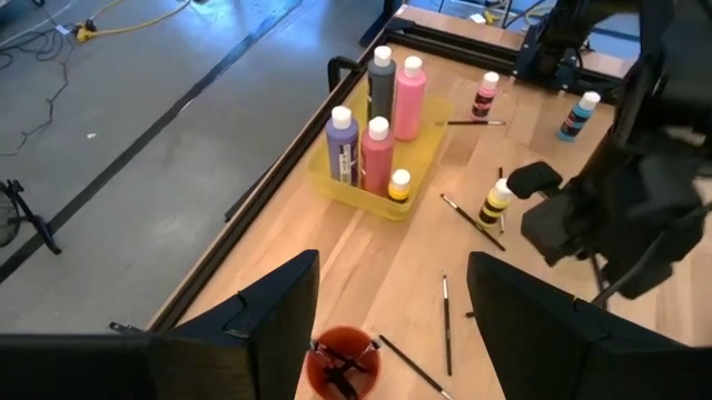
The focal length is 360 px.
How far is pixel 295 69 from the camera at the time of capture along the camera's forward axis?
2.15m

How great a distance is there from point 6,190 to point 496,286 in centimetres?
178.3

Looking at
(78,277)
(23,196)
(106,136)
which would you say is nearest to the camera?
(78,277)

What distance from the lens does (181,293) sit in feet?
1.73

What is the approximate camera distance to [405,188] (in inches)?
21.23

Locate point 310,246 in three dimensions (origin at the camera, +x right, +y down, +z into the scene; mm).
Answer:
(-78, 69, 584)

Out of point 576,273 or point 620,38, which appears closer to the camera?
point 576,273

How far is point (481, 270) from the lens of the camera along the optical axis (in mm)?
96

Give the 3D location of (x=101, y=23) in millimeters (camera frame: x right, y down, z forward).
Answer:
(-1745, -1219, 2413)

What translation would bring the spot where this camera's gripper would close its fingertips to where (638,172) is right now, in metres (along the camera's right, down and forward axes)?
(0.216, -0.044, 0.180)

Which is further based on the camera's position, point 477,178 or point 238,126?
point 238,126

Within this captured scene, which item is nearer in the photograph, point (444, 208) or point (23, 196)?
point (444, 208)

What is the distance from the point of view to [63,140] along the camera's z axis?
1843mm

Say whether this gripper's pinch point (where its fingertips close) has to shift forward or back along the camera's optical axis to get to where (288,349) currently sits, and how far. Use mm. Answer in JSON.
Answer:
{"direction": "back", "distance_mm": 32}

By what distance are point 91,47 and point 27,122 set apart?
0.68m

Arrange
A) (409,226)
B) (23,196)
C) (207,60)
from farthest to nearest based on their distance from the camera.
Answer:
(207,60) > (23,196) > (409,226)

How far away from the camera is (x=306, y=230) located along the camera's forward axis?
1.966ft

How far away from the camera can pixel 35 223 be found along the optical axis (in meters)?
1.44

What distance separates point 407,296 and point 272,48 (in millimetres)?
2153

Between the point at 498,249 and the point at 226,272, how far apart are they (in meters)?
0.43

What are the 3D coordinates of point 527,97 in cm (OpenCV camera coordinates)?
(36.3, -22.9, 77.1)

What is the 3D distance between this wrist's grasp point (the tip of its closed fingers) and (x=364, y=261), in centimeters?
46.5

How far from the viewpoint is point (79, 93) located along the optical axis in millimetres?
2036

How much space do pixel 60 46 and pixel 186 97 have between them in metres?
1.06

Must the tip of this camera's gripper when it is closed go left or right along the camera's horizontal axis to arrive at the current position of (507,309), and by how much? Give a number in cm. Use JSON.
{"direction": "right", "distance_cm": 2.4}

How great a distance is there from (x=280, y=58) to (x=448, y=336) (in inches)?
83.06

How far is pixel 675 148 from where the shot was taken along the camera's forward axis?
0.28m
